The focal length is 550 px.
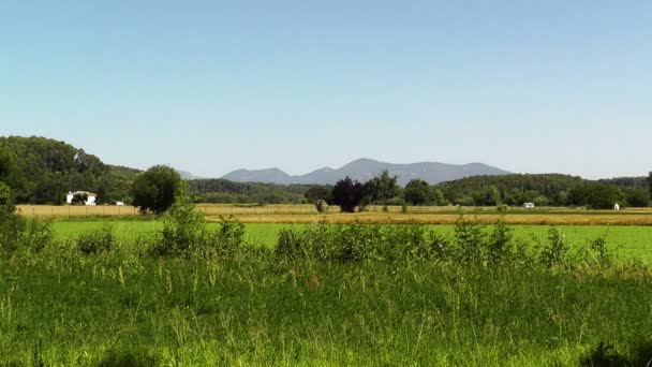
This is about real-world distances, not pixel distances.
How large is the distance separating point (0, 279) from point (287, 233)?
9.81 meters

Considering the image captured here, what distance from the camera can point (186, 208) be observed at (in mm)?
21469

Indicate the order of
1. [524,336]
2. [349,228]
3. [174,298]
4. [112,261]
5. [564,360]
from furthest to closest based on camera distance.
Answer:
1. [349,228]
2. [112,261]
3. [174,298]
4. [524,336]
5. [564,360]

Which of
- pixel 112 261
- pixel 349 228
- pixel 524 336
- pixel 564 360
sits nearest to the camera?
pixel 564 360

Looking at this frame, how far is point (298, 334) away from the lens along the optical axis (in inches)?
336

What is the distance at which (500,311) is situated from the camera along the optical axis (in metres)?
10.5

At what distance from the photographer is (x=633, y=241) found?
39250 mm

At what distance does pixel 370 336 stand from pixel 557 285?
23.0 feet

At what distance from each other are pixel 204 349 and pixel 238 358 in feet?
3.48

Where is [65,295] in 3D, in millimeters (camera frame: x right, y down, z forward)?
(-5892, 2539, 12375)

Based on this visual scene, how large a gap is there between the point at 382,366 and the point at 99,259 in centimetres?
1434

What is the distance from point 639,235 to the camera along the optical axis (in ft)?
152

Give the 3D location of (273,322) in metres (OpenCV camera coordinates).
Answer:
(-0.94, 2.50, 9.83)

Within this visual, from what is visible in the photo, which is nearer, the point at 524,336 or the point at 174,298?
the point at 524,336

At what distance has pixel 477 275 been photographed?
15.0 meters

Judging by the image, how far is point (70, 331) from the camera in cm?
909

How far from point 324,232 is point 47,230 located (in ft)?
39.4

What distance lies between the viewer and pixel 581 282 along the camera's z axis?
13930mm

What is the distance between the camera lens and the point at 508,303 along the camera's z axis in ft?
36.4

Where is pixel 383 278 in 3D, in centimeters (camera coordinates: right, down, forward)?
(147, 244, 1402)

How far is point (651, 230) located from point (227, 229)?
49.7 m

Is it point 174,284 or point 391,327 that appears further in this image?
point 174,284
